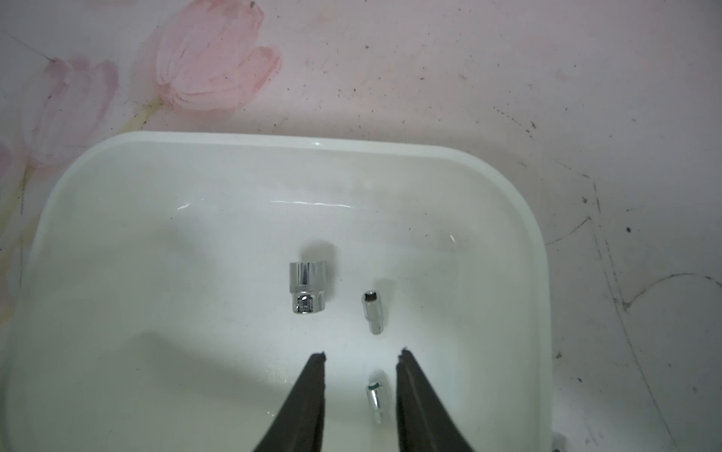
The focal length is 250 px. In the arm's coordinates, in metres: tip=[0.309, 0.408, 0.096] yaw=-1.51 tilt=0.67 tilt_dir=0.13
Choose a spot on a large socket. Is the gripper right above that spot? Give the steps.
Large socket: pixel (308, 287)
Spot straight below the gripper: (365, 328)
Error right in the picture: about -0.039 m
Error up in the picture: about 0.024 m
Picture right, in the arm's axes = (cos(yaw), sin(yaw)) = (cos(-1.51), sin(-1.51)) = (0.061, -0.998)
Picture up, in the arm's axes = (-sin(yaw), cos(yaw)) = (0.998, 0.061)
Move = error right * picture right + error up * picture up = -0.039 * (0.061, -0.998) + 0.024 * (0.998, 0.061) = (0.022, 0.040) m
Goal = tip + move = (0.309, 0.408) + (0.022, 0.040) = (0.331, 0.448) m
Length of the move = sqrt(0.022^2 + 0.040^2) = 0.046 m
Lined up (within 0.02 m)? 0.046 >= 0.02, so no
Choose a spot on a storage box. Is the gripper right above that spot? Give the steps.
Storage box: pixel (313, 144)
Spot straight below the gripper: (365, 328)
Error right in the picture: about -0.024 m
Error up in the picture: about 0.090 m
Picture right, in the arm's axes = (cos(yaw), sin(yaw)) = (cos(-1.51), sin(-1.51)) = (0.061, -0.998)
Picture up, in the arm's axes = (-sin(yaw), cos(yaw)) = (0.998, 0.061)
Move = error right * picture right + error up * picture up = -0.024 * (0.061, -0.998) + 0.090 * (0.998, 0.061) = (0.088, 0.029) m
Goal = tip + move = (0.309, 0.408) + (0.088, 0.029) = (0.397, 0.437) m
Length of the move = sqrt(0.088^2 + 0.029^2) = 0.093 m
Lined up (within 0.02 m)? 0.093 >= 0.02, so no
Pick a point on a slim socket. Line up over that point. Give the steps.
Slim socket: pixel (374, 399)
Spot straight below the gripper: (365, 328)
Error right in the picture: about 0.005 m
Error up in the picture: about -0.037 m
Picture right, in the arm's axes = (cos(yaw), sin(yaw)) = (cos(-1.51), sin(-1.51)) = (0.061, -0.998)
Picture up, in the arm's axes = (-sin(yaw), cos(yaw)) = (0.998, 0.061)
Move = error right * picture right + error up * picture up = 0.005 * (0.061, -0.998) + (-0.037) * (0.998, 0.061) = (-0.037, -0.007) m
Goal = tip + move = (0.309, 0.408) + (-0.037, -0.007) = (0.272, 0.401) m
Length of the move = sqrt((-0.037)^2 + (-0.007)^2) = 0.038 m
Lined up already (within 0.02 m)? 0.038 >= 0.02, so no
